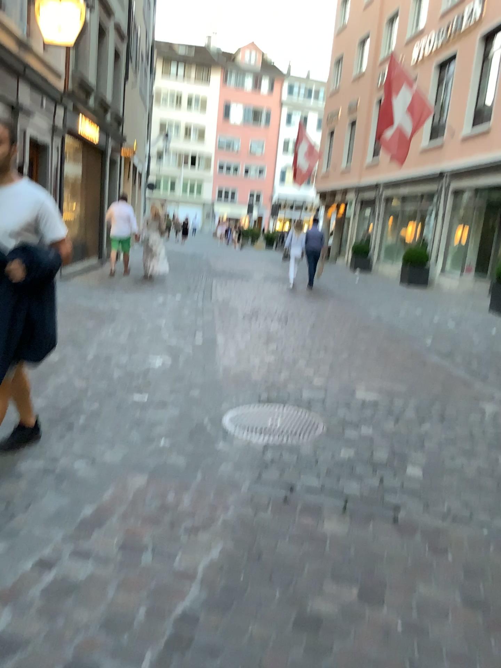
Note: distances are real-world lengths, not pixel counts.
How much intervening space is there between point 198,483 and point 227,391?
1345 millimetres

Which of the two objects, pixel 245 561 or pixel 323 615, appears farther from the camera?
pixel 245 561

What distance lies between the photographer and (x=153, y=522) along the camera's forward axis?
2418 millimetres

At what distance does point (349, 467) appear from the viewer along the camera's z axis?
9.75ft

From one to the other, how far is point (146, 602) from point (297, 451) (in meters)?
1.40

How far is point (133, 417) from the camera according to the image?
11.6ft

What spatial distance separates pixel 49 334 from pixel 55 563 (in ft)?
3.51

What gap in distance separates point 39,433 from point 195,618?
1622 millimetres

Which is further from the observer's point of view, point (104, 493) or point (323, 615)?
point (104, 493)

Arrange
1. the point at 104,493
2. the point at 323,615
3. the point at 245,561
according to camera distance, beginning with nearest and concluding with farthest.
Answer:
the point at 323,615, the point at 245,561, the point at 104,493

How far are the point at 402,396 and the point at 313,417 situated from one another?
36.9 inches

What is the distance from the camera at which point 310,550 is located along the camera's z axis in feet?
7.67

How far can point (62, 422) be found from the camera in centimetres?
329

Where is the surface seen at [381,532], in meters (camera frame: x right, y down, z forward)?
(0.59, 0.93, 2.49)

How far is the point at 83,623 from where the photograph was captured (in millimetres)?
1827

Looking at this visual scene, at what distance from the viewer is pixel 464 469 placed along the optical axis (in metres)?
3.00

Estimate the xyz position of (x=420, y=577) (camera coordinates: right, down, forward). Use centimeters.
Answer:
(68, 100, 222)

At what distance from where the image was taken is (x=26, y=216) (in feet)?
8.41

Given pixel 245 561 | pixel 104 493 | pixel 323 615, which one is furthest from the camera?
pixel 104 493

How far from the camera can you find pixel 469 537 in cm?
239

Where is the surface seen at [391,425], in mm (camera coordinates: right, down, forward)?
(914, 636, 3572)

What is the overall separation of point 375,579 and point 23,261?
2.04 m
